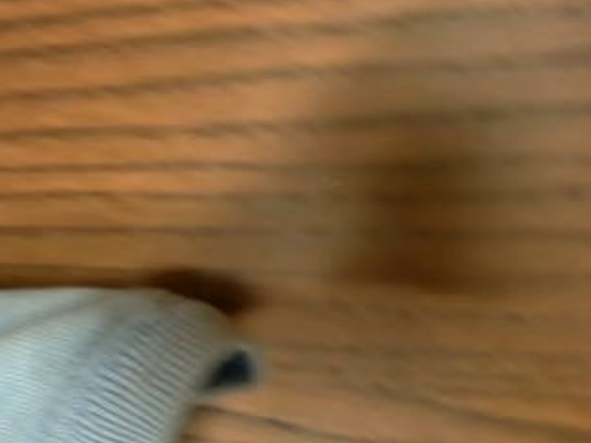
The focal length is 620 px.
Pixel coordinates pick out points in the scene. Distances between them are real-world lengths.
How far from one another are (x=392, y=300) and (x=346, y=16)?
0.195 feet

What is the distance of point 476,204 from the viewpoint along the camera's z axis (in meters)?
0.128

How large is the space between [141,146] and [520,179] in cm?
8.1

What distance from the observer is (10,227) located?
14.7 centimetres

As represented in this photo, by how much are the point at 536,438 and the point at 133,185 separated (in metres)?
0.104

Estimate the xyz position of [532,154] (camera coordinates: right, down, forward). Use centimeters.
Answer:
(4.8, -1.3, 12.5)

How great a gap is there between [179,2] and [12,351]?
8.7cm

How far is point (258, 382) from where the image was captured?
5.51 inches

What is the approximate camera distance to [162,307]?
0.132 meters

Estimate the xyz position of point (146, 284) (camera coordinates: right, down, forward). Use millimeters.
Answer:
(-34, 15, 142)

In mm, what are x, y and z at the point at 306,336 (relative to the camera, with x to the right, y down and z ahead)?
(2, 26, 137)

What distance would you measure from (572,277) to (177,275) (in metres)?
0.085

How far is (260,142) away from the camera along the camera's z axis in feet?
0.441

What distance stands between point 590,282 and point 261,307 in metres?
0.069

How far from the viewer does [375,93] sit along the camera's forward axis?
129 mm

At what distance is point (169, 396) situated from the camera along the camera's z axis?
0.125 meters

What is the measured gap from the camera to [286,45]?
0.432 ft

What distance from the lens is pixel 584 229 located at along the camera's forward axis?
0.409 ft
